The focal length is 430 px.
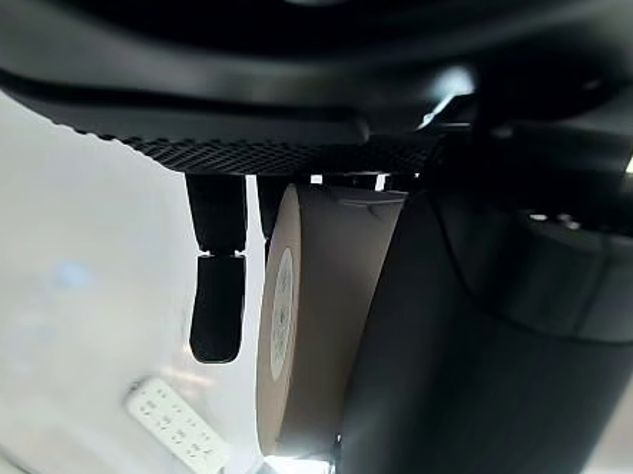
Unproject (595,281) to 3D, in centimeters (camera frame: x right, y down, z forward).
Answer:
(3.5, 0.6, 5.4)

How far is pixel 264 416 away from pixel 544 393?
6.8 cm

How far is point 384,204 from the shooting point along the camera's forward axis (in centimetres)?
9.4

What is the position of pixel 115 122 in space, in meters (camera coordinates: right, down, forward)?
(-0.030, -0.017, 0.065)

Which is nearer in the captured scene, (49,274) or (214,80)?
(214,80)

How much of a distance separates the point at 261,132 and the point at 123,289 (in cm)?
71.1

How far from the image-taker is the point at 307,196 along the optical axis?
96mm

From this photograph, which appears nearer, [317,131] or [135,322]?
[317,131]

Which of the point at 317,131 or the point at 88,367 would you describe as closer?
the point at 317,131

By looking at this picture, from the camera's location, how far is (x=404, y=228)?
71 millimetres

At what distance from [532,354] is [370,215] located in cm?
4.3

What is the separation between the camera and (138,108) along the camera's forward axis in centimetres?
6.0

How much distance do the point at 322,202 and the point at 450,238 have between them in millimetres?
39

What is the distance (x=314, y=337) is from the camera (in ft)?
0.274

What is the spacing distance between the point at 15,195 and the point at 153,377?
348mm

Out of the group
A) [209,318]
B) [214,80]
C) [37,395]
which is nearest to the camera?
[214,80]

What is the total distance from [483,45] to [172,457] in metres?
0.840

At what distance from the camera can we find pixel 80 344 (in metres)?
0.656

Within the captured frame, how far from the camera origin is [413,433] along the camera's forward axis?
6.7 centimetres

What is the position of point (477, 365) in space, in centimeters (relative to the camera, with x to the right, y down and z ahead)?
(2.3, 1.9, 6.2)

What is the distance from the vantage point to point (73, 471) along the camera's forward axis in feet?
1.962

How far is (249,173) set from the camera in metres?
0.101

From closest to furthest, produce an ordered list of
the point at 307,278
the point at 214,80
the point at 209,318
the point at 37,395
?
the point at 214,80, the point at 307,278, the point at 209,318, the point at 37,395
